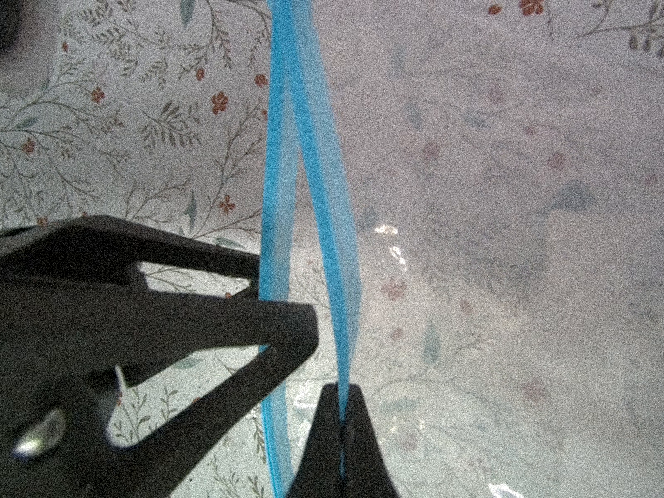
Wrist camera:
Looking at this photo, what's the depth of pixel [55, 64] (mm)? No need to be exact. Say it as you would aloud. two hundred seventy-two millimetres
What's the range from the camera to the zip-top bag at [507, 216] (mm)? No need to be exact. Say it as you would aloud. one hundred seventy-seven millimetres
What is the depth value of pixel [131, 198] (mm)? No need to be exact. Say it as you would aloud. two hundred forty-nine millimetres
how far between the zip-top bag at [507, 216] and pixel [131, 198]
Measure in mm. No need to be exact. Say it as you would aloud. two hundred ninety-nine millimetres
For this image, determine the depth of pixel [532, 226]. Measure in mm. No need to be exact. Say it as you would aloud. one hundred seventy-four millimetres
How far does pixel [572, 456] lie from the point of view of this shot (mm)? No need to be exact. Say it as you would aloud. one hundred sixty-seven millimetres
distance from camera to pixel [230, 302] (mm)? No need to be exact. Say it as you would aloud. seventy-six millimetres
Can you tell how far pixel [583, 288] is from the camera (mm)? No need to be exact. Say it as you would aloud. one hundred sixty-seven millimetres
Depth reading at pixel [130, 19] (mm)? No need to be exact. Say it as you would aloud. two hundred fifty-one millimetres
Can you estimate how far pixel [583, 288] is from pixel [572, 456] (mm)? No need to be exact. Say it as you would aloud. ninety-seven millimetres
